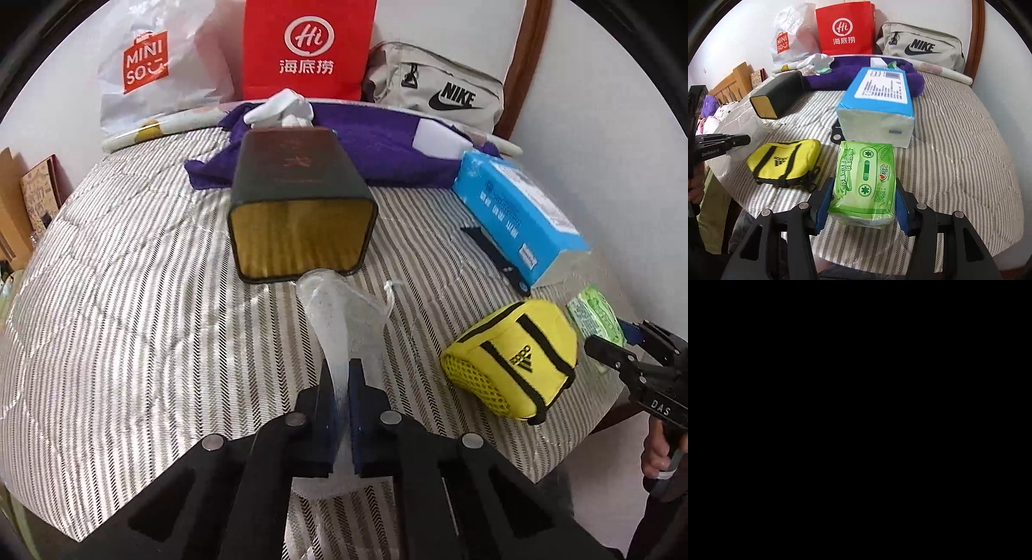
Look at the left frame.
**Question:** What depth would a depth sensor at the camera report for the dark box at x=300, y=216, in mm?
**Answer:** roughly 131 millimeters

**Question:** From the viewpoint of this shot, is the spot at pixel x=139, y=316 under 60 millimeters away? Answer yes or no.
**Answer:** no

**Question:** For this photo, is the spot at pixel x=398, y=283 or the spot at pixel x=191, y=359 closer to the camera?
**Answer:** the spot at pixel x=191, y=359

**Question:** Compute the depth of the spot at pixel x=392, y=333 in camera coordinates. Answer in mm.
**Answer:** roughly 159 millimeters

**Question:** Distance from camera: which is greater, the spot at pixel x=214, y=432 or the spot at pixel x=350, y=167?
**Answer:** the spot at pixel x=350, y=167

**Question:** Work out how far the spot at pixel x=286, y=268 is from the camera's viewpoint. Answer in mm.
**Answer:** roughly 161 millimeters

